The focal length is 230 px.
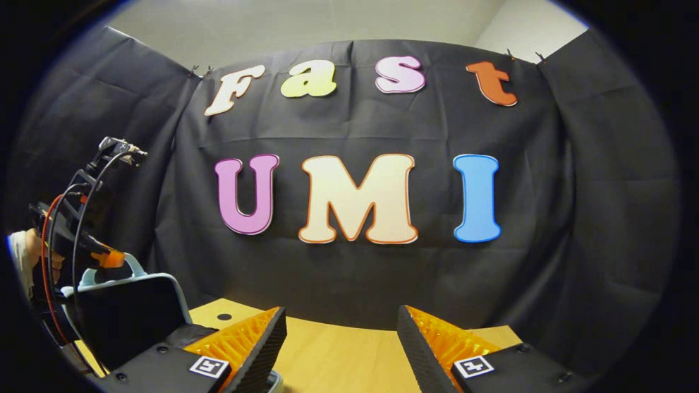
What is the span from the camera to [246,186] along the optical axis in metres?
0.771

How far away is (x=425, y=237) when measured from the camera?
25.67 inches

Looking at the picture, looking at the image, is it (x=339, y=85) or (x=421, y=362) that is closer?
(x=421, y=362)

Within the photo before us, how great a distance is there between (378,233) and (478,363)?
62.9 centimetres

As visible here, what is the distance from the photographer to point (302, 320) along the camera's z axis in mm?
669

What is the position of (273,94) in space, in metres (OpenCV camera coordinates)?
(-0.322, -0.506, 0.848)

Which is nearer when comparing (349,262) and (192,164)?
(349,262)

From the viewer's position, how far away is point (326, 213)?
0.711 metres

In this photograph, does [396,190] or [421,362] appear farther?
[396,190]

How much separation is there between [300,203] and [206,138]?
61.4 centimetres

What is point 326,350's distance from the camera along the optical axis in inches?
19.13

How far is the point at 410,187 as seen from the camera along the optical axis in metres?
0.690

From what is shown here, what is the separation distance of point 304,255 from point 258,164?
0.401 m

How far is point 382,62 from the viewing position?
0.814 metres

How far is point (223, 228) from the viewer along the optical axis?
76.9cm

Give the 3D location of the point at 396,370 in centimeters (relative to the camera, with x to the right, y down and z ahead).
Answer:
(12.1, 47.6, 38.4)

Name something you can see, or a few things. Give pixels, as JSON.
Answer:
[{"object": "suitcase", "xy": [130, 318]}]

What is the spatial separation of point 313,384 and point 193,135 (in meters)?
1.213
